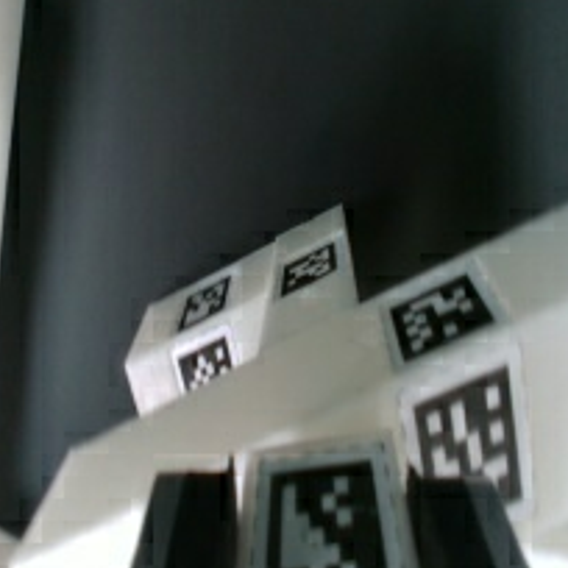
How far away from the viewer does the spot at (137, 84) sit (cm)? 18.6cm
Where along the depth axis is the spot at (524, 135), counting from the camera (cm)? 18.2cm
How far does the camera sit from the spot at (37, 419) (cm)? 22.5cm
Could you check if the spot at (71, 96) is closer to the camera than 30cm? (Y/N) Y
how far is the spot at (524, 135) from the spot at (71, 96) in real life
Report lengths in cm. 19.3cm
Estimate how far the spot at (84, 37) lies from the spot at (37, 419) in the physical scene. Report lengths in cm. 11.1cm
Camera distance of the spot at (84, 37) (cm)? 18.6cm
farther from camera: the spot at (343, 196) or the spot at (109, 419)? the spot at (109, 419)
